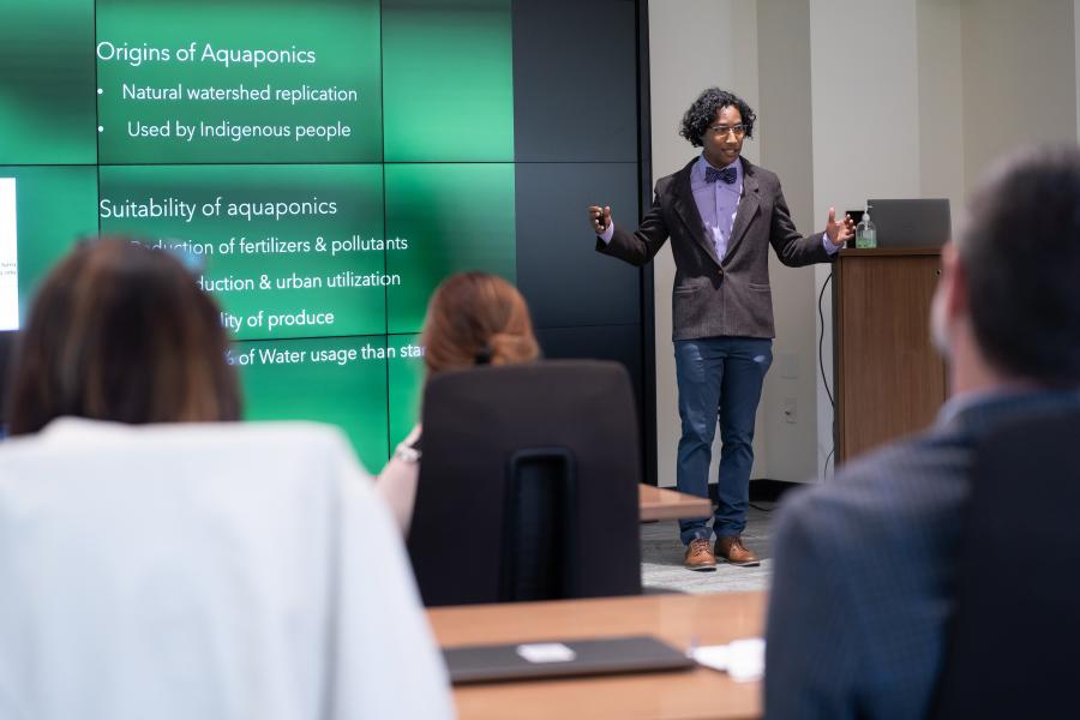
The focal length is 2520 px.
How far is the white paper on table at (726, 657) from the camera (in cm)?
293.2
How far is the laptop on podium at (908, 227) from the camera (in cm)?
1105.9
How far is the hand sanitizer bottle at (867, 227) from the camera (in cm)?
1091.3
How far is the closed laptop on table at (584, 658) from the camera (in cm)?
293.2
